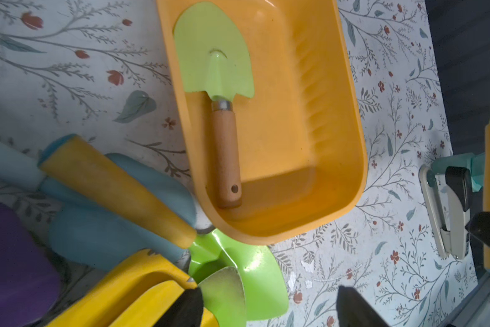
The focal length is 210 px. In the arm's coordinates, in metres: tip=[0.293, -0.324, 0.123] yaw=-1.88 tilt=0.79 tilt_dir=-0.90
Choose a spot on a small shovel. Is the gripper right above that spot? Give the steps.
Small shovel: at (223, 121)
Spot straight below the gripper: (209, 258)
Offset right in the image ≈ 0.002 m
Offset up in the image ≈ 0.108 m
Image right, in the arm's axes = (cos(yaw), sin(yaw)) = (cos(-1.88), sin(-1.88)) = (-0.304, -0.953)
Image up, in the arm's axes = (-sin(yaw), cos(yaw)) = (0.953, -0.304)
Move = offset right × image right + offset up × image up = 0.002 × (-0.304, -0.953) + 0.108 × (0.953, -0.304) = (0.102, -0.035) m
Goal = tip + move = (0.293, -0.324) + (0.102, -0.035) = (0.395, -0.359) m
Length of the move = √(0.102² + (-0.035)²) = 0.108 m
Lined up (within 0.02 m)? 0.108 ≥ 0.02, so no
